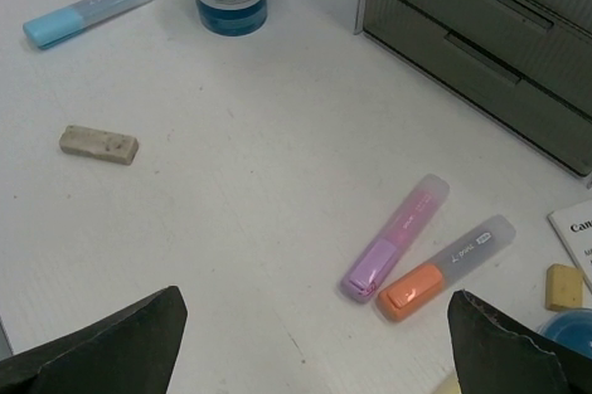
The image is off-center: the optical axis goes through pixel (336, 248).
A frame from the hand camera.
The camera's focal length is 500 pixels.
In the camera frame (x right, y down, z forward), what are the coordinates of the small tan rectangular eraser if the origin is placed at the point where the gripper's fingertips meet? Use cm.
(-17.5, -9.6, 22.4)

